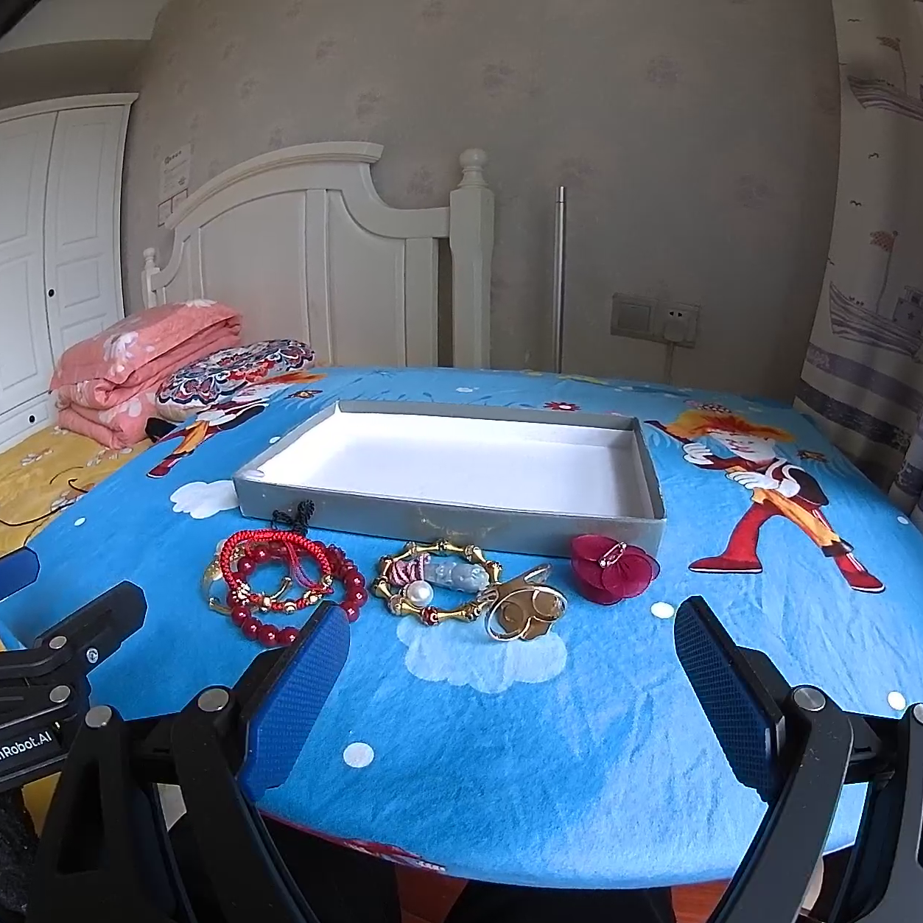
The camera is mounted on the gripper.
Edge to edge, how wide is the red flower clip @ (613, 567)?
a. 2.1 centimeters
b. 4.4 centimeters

b

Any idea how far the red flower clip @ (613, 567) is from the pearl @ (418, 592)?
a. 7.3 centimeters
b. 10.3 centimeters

b

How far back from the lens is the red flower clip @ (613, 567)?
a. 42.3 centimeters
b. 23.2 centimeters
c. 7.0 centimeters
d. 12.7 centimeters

b

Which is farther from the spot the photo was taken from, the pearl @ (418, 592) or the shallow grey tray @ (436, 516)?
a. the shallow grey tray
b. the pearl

a

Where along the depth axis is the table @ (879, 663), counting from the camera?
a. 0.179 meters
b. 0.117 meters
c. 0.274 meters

a

